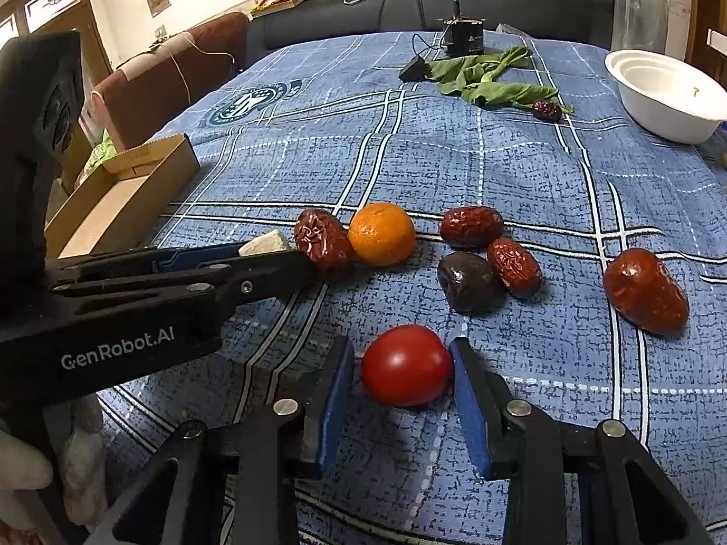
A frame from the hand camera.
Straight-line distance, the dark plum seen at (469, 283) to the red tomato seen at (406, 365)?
approximately 1.8 in
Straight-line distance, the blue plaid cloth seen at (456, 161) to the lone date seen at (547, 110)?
approximately 4.4 in
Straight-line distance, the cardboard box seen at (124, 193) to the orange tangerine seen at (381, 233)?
approximately 13.5 in
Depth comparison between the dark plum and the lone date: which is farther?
the lone date
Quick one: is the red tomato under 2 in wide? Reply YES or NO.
YES
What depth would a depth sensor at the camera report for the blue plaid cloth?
approximately 8.0 in
